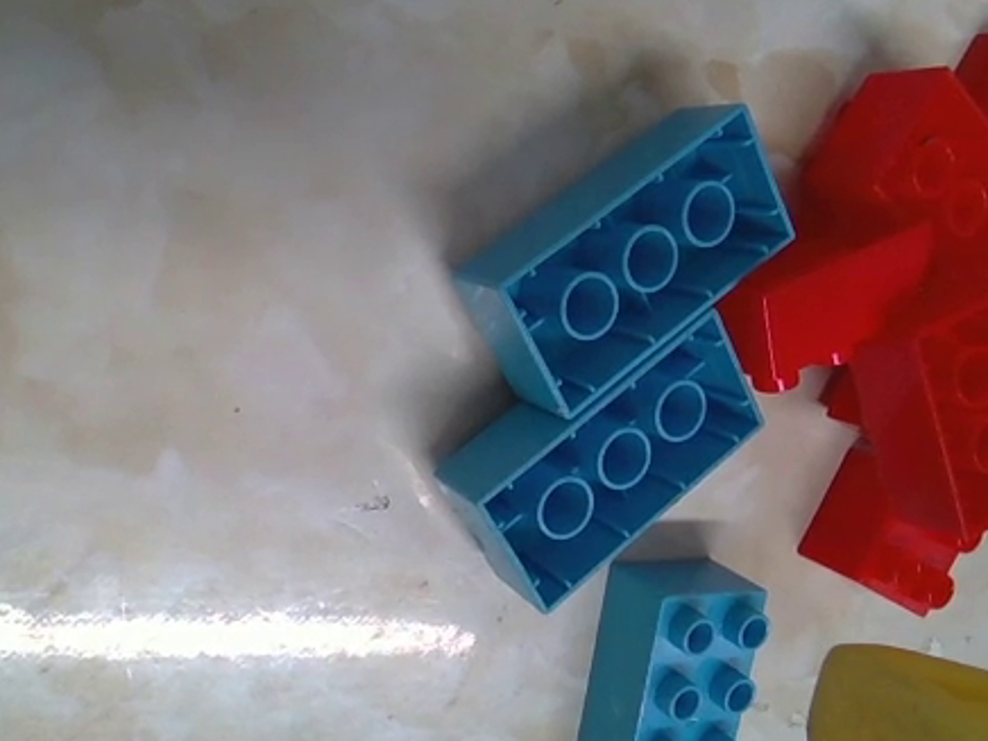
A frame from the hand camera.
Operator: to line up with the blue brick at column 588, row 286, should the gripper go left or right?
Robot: Right.
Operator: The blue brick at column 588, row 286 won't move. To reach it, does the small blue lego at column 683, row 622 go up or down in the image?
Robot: Up.
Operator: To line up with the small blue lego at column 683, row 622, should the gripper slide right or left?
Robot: Right.
